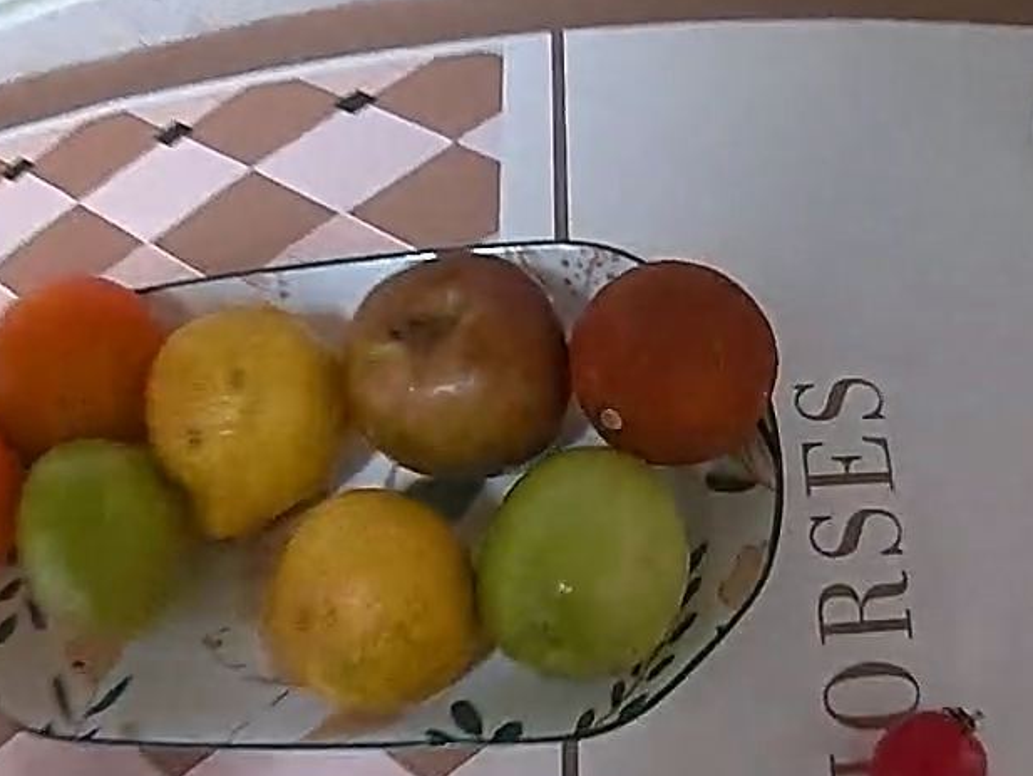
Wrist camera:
[request] Name the side of the small red fruit located at [925, 773] where the brown fruit located at [451, 349] is, right or left.
[reply] left
[request] If a sheet slid horizontally across the camera's lens and covered the brown fruit located at [451, 349] before the small red fruit located at [925, 773], which side did it come in from, left or right?
[reply] left
[request] Comparing the small red fruit located at [925, 773] with the brown fruit located at [451, 349], is it an error to call the small red fruit located at [925, 773] the larger one?
[reply] yes
[request] Is it a mistake to try to cover the brown fruit located at [451, 349] with a cloth cut exactly to the outline of the small red fruit located at [925, 773]?
[reply] yes
